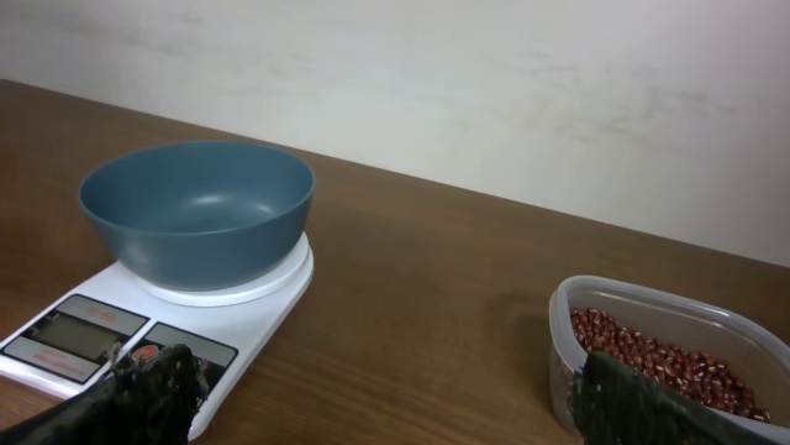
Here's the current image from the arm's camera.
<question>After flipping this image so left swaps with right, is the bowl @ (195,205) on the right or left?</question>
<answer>right</answer>
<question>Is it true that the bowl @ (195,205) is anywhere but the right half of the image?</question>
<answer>yes</answer>
